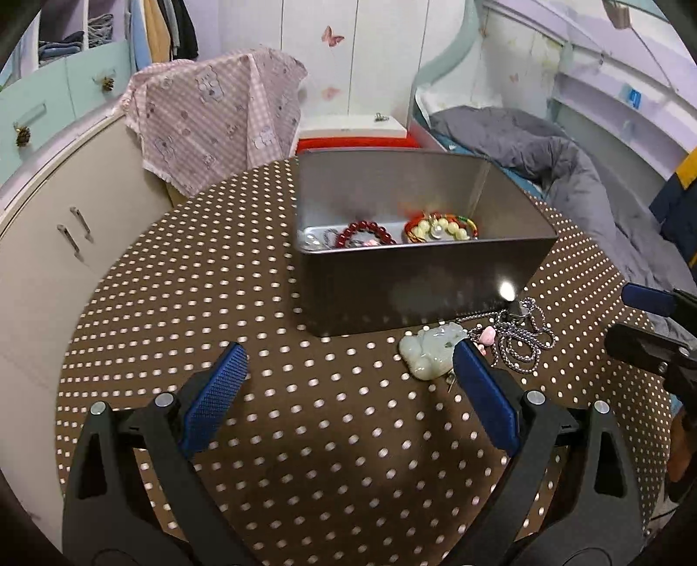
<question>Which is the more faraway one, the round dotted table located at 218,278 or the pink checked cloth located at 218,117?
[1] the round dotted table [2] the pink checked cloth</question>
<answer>[2] the pink checked cloth</answer>
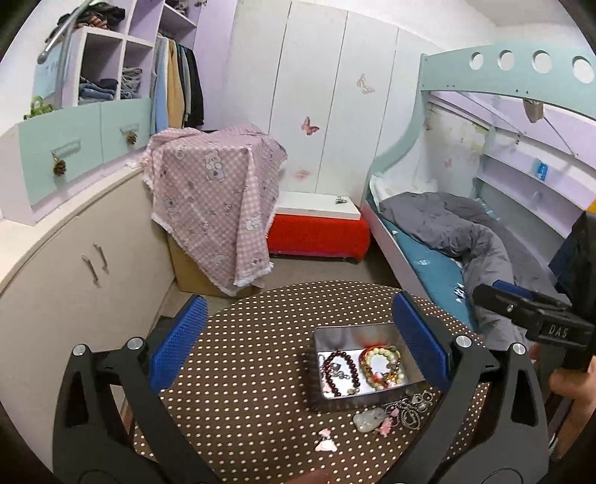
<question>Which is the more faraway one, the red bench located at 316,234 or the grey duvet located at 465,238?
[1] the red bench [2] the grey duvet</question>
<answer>[1] the red bench</answer>
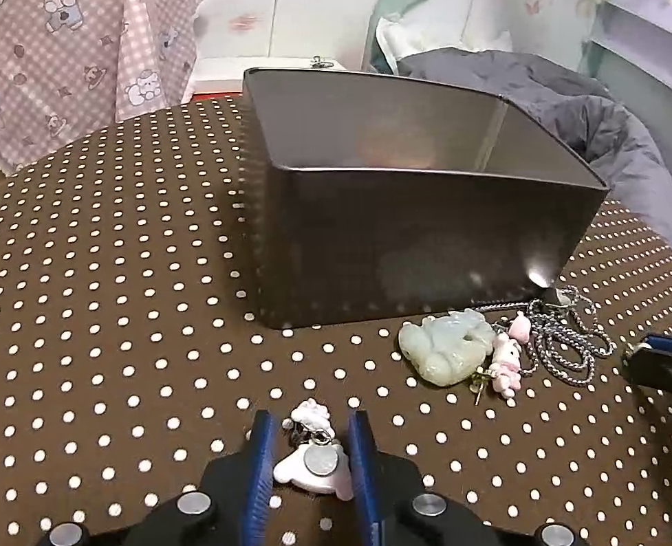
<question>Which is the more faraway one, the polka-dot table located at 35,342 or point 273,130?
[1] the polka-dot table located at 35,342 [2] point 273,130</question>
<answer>[2] point 273,130</answer>
